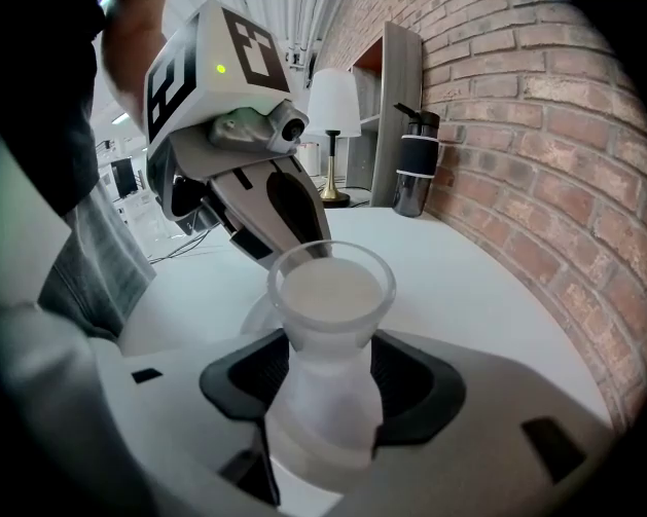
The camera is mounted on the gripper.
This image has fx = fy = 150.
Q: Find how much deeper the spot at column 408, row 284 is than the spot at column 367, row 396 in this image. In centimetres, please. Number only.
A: 10
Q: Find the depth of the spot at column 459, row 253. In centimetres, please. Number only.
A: 24
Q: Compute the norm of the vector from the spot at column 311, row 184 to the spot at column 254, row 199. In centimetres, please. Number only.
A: 7
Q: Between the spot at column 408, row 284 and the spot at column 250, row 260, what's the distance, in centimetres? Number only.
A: 23
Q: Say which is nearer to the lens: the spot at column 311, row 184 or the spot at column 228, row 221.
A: spot at column 228, row 221
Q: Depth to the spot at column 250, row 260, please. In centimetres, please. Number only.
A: 22
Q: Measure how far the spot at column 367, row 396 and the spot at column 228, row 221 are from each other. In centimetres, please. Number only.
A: 15
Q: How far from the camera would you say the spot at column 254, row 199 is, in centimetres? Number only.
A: 8
